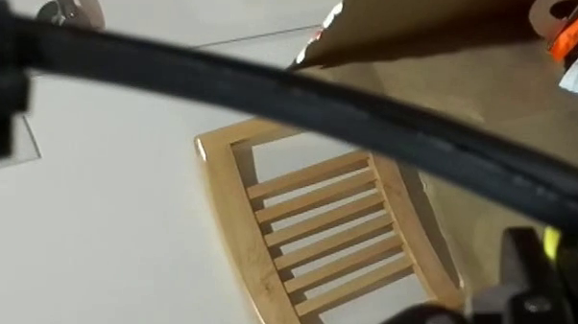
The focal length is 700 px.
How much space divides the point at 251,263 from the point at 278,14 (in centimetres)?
51.9

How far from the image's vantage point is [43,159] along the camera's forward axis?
1.22 meters

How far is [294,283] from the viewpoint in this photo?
4.224 feet

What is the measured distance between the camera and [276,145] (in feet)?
4.45

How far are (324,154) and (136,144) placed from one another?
34.0 cm

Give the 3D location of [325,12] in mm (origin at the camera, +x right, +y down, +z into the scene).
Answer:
(82, -313, 1517)

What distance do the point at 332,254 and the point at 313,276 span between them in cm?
6.3

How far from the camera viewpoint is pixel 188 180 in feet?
4.21

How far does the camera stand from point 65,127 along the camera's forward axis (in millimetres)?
1237

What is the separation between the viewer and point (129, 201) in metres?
1.24

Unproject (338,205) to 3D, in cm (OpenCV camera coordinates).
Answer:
(9.6, 8.4, 136.2)

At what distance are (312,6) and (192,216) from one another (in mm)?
529

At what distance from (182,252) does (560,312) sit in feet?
3.79

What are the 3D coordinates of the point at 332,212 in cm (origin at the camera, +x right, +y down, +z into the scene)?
(8.4, 9.6, 134.8)

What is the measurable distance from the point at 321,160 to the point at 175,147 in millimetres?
270

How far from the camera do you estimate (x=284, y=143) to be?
1359mm

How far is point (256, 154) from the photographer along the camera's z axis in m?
1.34

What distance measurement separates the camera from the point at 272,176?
1.33 m
